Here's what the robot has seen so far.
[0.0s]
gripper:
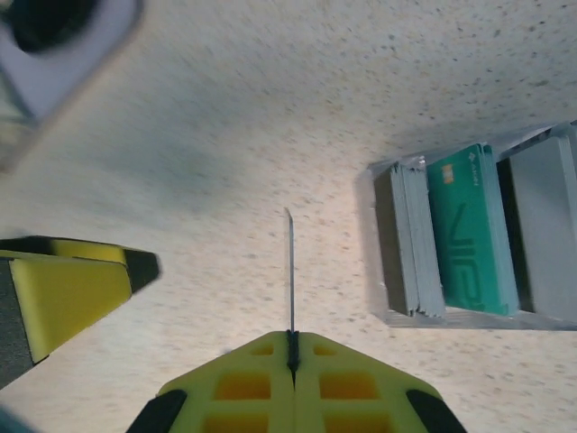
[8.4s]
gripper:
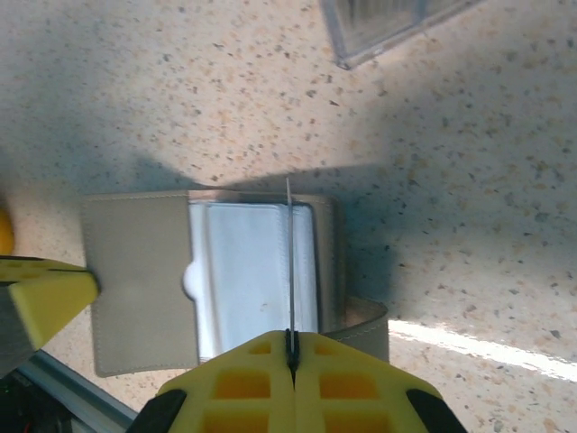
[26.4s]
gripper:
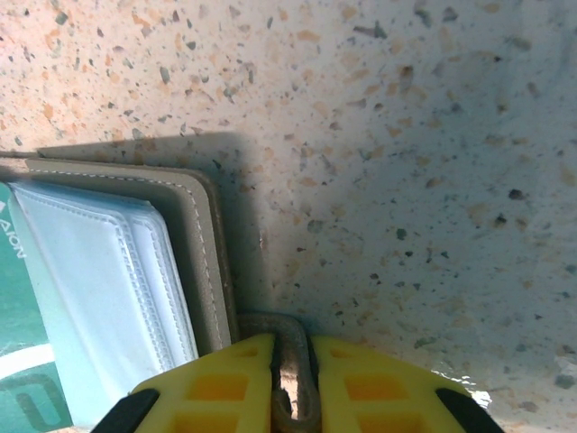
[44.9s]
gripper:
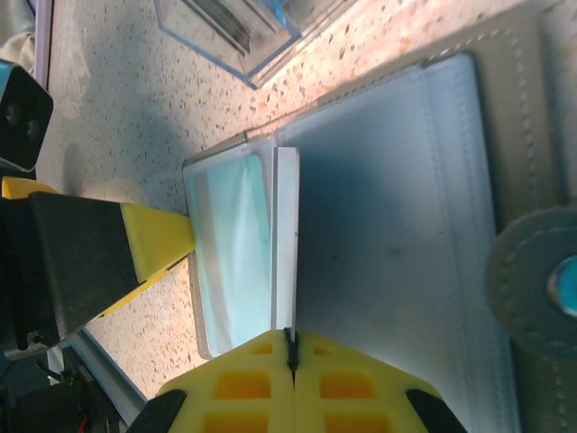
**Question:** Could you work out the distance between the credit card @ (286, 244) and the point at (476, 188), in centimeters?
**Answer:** 4.8 cm

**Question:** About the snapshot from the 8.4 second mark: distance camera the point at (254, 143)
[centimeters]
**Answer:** 17.3 cm

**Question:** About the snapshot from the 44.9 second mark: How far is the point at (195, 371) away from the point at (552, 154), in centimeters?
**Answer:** 8.7 cm

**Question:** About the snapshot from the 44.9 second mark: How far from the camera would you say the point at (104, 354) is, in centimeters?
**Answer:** 37.3 cm

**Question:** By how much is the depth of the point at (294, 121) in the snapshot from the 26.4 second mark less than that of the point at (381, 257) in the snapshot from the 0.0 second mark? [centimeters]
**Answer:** 18.6 cm

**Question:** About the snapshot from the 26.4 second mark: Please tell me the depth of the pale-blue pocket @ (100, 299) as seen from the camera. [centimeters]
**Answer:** 9.3 cm

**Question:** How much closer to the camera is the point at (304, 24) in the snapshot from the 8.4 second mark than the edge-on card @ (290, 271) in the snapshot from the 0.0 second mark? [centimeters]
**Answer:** 14.0 cm

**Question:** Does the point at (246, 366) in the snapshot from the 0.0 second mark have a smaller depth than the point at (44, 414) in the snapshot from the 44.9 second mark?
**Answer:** yes

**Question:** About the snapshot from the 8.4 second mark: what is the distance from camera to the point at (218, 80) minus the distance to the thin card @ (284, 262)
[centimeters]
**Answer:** 3.1 cm

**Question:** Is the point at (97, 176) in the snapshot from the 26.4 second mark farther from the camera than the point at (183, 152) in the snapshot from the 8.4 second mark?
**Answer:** no

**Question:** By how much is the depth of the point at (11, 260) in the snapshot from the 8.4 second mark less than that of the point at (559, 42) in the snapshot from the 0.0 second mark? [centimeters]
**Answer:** 3.3 cm

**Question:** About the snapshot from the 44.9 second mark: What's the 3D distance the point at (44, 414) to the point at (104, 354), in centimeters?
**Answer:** 8.1 cm

